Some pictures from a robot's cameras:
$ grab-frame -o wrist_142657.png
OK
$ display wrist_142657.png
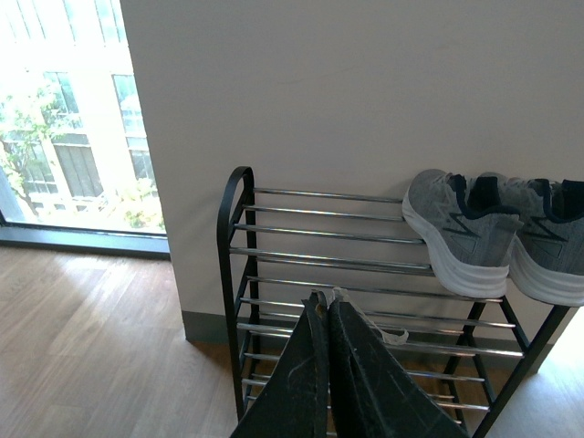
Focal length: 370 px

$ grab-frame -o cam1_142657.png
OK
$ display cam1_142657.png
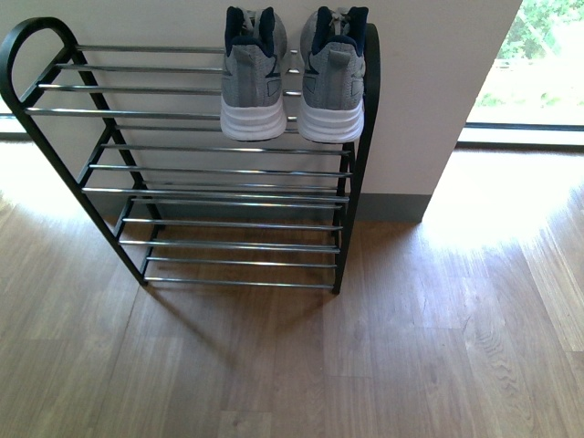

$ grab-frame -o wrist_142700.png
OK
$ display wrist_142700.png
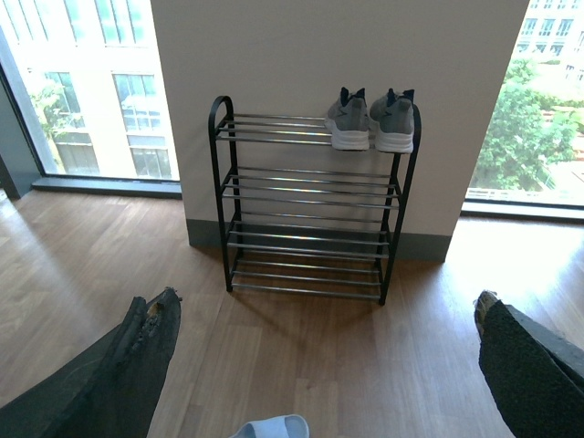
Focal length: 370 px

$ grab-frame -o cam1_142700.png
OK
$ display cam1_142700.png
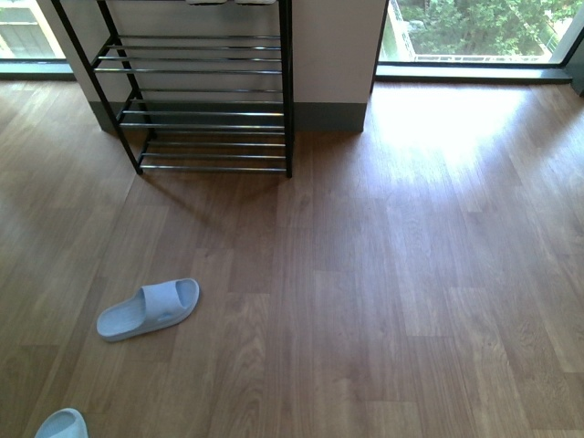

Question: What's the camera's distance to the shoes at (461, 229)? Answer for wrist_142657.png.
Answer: 399 mm

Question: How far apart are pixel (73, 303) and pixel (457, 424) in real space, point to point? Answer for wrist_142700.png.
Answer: 1046 mm

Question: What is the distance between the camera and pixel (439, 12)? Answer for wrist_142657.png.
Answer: 471 mm

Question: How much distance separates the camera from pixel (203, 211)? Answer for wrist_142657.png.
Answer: 679 mm

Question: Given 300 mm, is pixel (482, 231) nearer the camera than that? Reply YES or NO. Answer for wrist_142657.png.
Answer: NO

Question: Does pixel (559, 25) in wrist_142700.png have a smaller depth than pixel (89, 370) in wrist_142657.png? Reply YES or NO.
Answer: NO

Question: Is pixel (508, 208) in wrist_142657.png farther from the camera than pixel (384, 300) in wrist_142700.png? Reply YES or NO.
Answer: NO

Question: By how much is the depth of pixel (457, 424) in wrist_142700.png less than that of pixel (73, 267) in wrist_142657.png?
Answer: 427 mm

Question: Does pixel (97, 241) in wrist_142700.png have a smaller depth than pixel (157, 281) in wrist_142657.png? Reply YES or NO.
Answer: NO

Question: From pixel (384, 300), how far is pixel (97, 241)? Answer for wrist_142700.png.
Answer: 1014 mm

